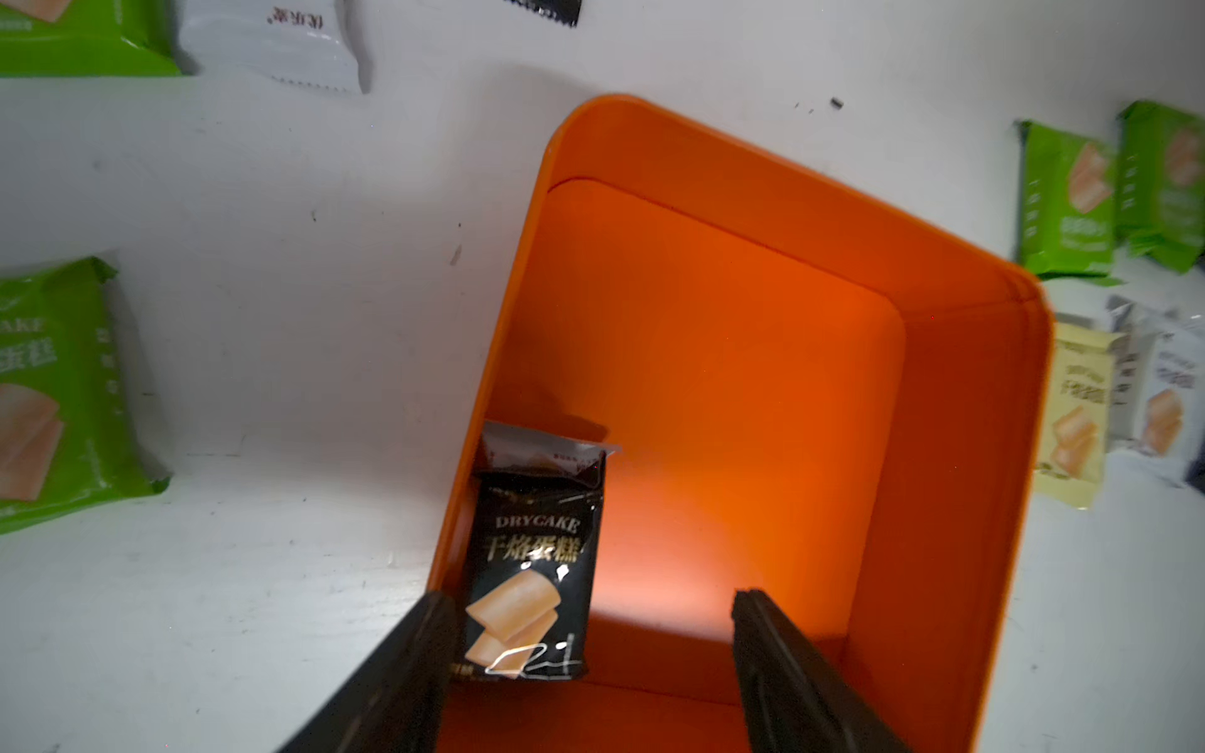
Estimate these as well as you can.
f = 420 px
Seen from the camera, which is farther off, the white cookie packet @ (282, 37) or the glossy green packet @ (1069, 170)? The glossy green packet
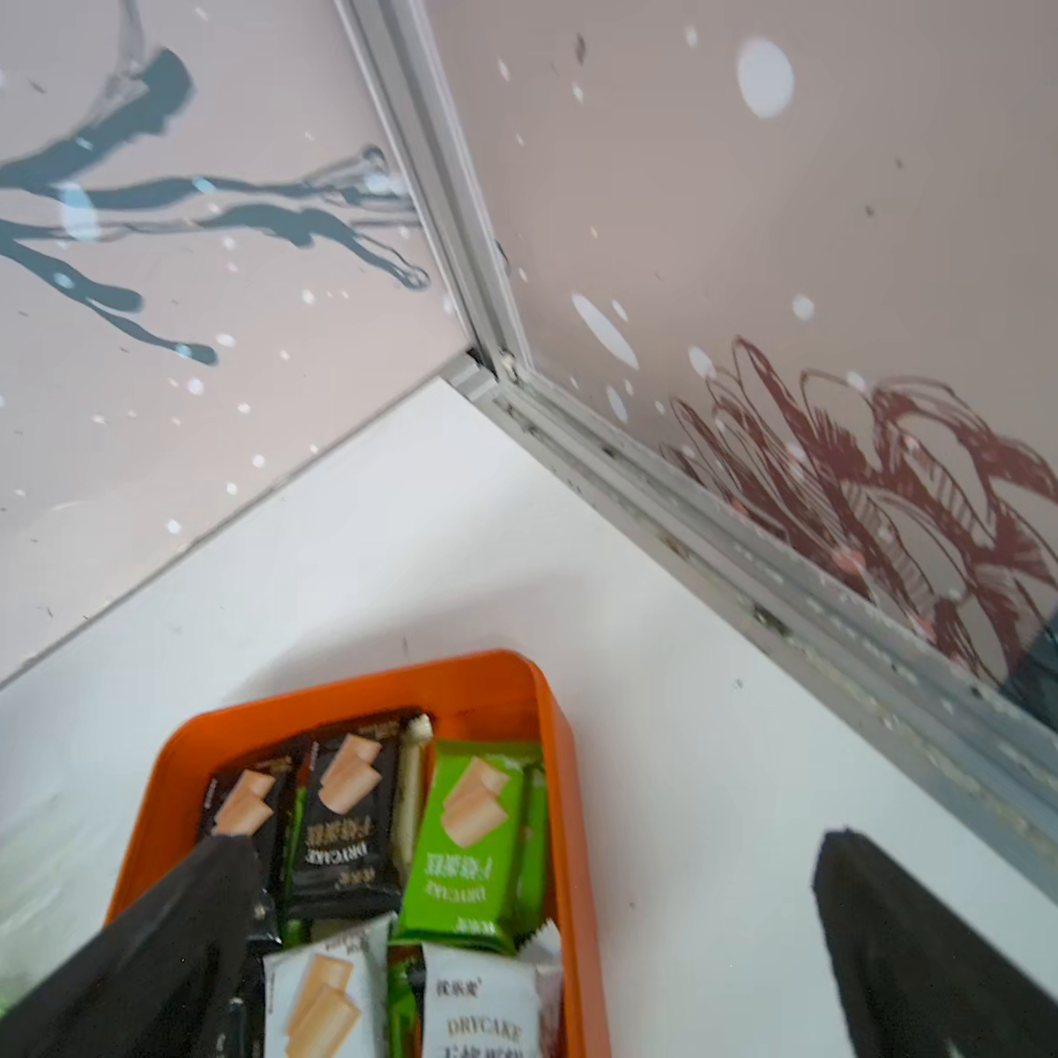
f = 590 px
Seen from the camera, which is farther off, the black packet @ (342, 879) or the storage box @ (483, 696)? The storage box
